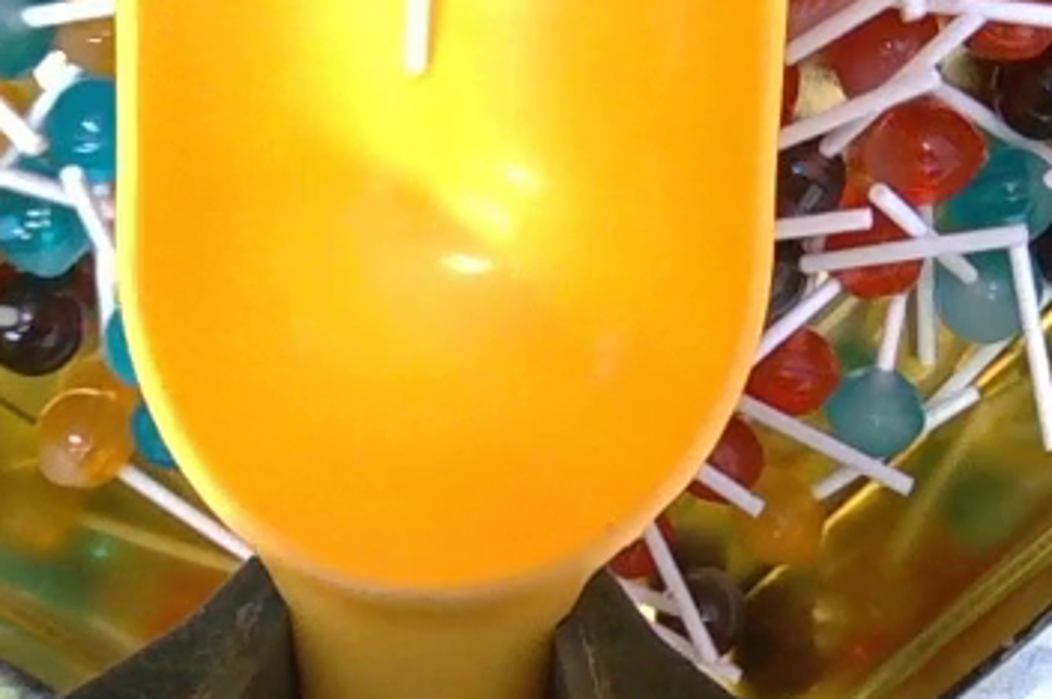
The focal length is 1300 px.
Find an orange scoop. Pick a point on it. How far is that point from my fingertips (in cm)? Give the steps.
Where the fingertips would meet: at (433, 554), depth ~ 14.9 cm
Orange scoop: at (446, 255), depth ~ 12.7 cm
Ahead = object depth - fingertip depth = 12.7 - 14.9 = -2.2 cm
Right of the fingertips ~ 0.2 cm
Down from the fingertips ~ -3.2 cm
Straight-line distance = sqrt(ahead**2 + right**2 + down**2) = sqrt((-2.2)**2 + 0.2**2 + (-3.2)**2) = 3.9 cm
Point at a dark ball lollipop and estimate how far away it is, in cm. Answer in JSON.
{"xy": [1044, 91], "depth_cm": 16.9}
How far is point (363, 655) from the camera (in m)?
0.113
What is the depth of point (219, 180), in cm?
12.1
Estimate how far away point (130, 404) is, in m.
0.190
